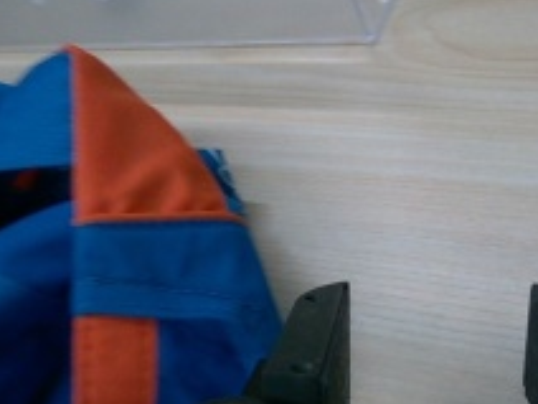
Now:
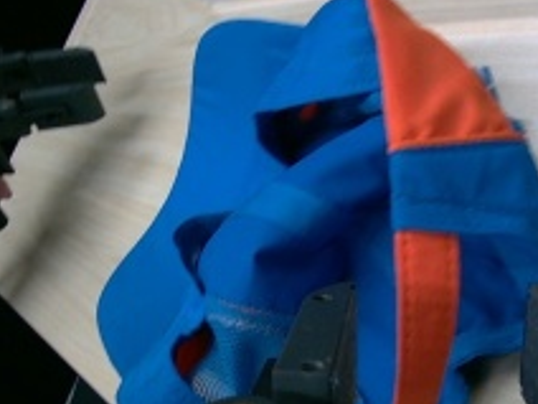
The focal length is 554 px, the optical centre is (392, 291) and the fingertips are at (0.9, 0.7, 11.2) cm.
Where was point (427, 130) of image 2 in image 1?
[123, 205]
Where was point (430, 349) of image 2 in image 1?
out of view
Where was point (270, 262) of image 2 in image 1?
out of view
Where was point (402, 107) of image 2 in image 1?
[95, 179]
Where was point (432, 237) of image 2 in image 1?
[124, 323]
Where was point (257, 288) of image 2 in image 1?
out of view
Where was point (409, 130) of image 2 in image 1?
[101, 204]
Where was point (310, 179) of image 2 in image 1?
[0, 256]
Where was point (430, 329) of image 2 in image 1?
out of view
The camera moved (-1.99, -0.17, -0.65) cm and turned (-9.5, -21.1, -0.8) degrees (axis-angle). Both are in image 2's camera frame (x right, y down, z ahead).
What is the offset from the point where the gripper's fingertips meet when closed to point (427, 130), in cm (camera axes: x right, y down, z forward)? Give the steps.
Same point in image 1: (123, 205)
Lens distortion: small
With the camera's turn undone = (123, 205) rotated by (9.5, 21.1, 0.8) degrees = (342, 118)
Parallax in x = 342 - 427 = -85 px
Pixels from centre = 342 - 392 = -50 px
Depth = (focal length * move right - pixels from centre * move ahead) / parallax = (554 * (-1.99) - (-50) * (-0.65)) / (-85) = (-1102.46 - 32.5) / (-85) = -1134.96 / (-85) = 13.4 cm
Right of the camera = (x - centre x) * depth / focal length = (427 - 392) * 13.4 / 554 = 0.8 cm
Down from the camera = (y - centre y) * depth / focal length = (130 - 291) * 13.4 / 554 = -3.9 cm
From the fingertips = (right, down, depth) - fingertips = (0.8, -3.9, 13.4) - (0.9, 0.7, 11.2) = (-0.1, -4.6, 2.2) cm
Would the fingertips close on that exact spot? no
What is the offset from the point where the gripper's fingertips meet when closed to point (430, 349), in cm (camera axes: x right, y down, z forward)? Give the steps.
Same point in image 1: out of view, so can't triangulate
Depth ~ 13.2 cm
Right of the camera = (x - centre x) * depth / focal length = (430 - 392) * 13.2 / 554 = 0.9 cm
Down from the camera = (y - centre y) * depth / focal length = (349 - 291) * 13.2 / 554 = 1.4 cm
From the fingertips = (right, down, depth) - fingertips = (0.9, 1.4, 13.2) - (0.9, 0.7, 11.2) = (0.0, 0.7, 2.0) cm
Would the fingertips close on that exact spot? no
